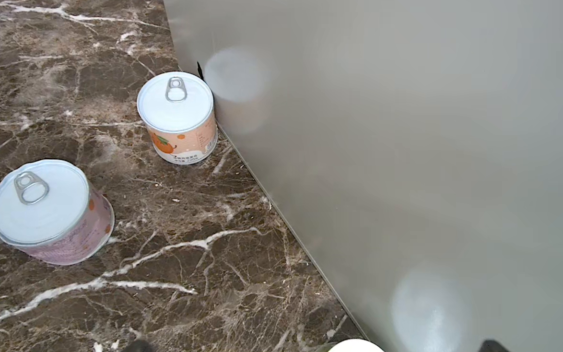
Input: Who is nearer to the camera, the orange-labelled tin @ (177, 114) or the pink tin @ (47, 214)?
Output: The pink tin is nearer the lens.
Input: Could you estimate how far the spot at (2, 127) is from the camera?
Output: Close to 0.393 meters.
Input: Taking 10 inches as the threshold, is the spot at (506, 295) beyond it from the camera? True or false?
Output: False.
